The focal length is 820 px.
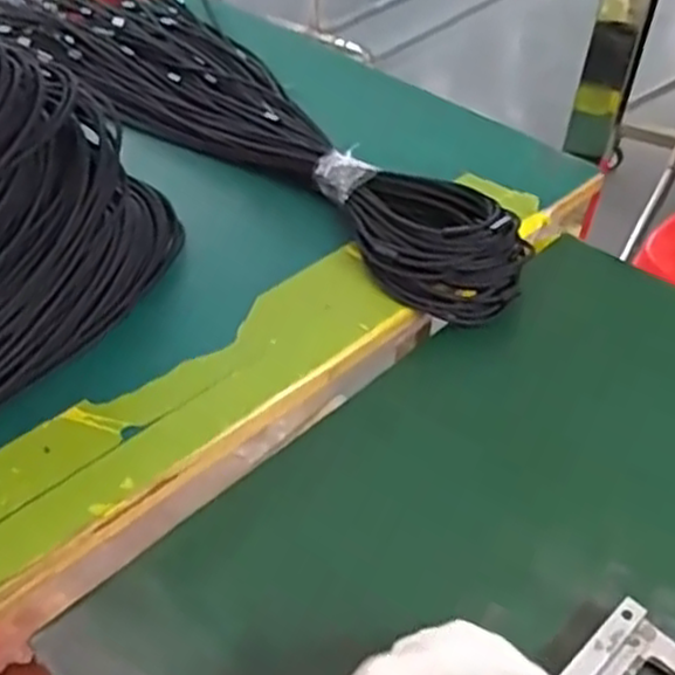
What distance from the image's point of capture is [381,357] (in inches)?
23.27

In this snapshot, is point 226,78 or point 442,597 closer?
point 442,597

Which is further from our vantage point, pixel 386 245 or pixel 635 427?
pixel 635 427

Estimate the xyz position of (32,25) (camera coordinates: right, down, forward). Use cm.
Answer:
(-32.8, -33.5, 87.5)

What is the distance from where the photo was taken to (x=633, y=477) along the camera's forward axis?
2.234ft

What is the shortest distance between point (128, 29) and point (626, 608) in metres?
0.751

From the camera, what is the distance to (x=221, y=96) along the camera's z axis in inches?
30.19

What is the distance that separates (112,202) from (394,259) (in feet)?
0.655

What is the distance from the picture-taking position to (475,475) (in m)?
0.698

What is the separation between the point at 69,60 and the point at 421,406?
494 mm

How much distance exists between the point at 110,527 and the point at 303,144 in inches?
14.69

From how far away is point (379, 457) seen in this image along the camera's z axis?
2.218 feet

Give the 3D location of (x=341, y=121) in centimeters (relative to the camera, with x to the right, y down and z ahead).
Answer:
(0.3, -20.7, 78.5)

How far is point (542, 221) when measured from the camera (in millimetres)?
674

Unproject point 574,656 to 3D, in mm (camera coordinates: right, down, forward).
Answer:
(117, 157, 407)

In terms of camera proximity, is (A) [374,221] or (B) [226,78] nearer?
(A) [374,221]

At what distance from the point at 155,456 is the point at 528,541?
35.6 centimetres

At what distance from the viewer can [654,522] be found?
0.669 meters

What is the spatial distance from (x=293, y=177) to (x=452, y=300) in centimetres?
17.7

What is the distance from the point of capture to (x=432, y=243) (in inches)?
23.19

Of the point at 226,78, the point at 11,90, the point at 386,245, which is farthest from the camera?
the point at 226,78

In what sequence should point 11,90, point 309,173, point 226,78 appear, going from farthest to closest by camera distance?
point 226,78 → point 309,173 → point 11,90

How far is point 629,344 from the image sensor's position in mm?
683
